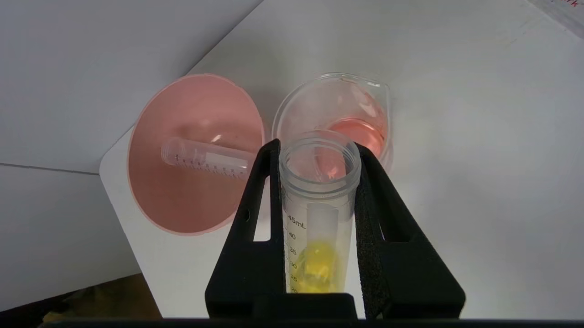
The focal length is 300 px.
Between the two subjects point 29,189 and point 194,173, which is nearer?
point 194,173

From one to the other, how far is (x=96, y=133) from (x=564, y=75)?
49.0 cm

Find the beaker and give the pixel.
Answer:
[335,118]

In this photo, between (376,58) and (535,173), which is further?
(376,58)

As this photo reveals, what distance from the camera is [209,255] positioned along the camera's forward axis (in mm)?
337

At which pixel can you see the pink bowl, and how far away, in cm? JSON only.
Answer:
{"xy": [150, 192], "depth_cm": 29.6}

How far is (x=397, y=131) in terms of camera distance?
0.284m

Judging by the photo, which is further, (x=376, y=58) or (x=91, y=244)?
(x=91, y=244)

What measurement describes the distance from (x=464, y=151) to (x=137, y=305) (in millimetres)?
1599

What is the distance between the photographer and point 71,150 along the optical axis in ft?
1.193

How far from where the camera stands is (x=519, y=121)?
25.0 cm

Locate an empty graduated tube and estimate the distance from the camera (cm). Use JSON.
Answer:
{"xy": [208, 157], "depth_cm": 29.6}

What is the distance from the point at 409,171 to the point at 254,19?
25.4cm

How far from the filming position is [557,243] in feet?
0.755

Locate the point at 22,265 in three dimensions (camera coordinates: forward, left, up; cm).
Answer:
(48.6, 44.4, -17.2)

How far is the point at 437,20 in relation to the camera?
0.934 ft

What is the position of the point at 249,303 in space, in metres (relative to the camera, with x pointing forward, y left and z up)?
(0.065, 0.009, -0.032)

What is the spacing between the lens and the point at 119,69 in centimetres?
31.9

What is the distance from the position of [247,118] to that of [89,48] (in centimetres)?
16.4

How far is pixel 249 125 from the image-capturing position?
0.320 m
